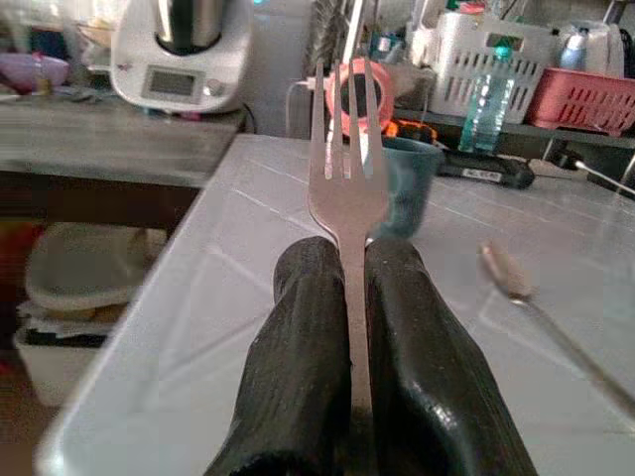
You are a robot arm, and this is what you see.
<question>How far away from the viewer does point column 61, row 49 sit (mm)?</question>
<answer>1035</answer>
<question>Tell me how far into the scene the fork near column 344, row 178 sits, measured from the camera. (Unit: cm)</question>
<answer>12.8</answer>
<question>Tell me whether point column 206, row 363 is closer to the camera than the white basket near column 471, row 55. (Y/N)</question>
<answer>Y</answer>
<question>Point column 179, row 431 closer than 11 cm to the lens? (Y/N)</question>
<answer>N</answer>
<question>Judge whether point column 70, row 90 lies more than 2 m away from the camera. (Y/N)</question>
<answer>N</answer>
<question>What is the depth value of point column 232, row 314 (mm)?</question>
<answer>247</answer>
